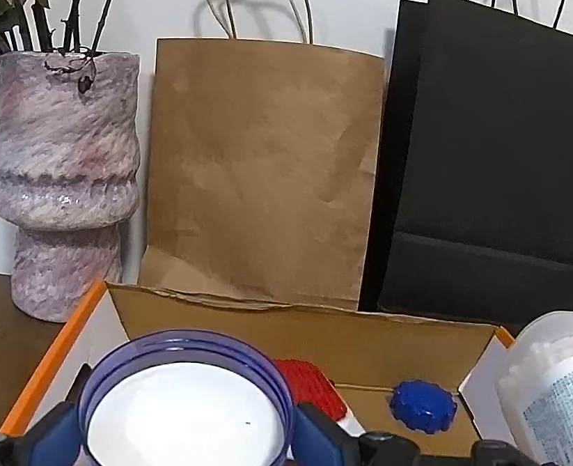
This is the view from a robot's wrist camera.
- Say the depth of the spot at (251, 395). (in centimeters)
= 15.7
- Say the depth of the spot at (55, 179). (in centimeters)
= 38.3
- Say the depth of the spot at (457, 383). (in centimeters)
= 42.7
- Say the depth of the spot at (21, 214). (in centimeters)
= 38.7
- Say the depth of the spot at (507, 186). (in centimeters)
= 41.4
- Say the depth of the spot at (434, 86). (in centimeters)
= 39.4
